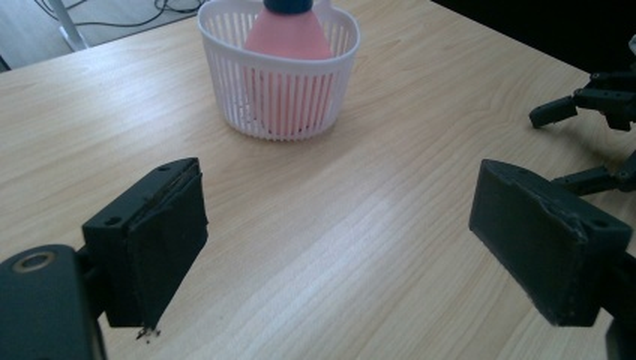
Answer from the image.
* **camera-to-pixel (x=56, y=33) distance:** 1513 millimetres.
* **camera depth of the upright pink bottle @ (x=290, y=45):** 250 millimetres.
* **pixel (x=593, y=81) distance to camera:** 329 millimetres.
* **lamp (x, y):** Not in frame.
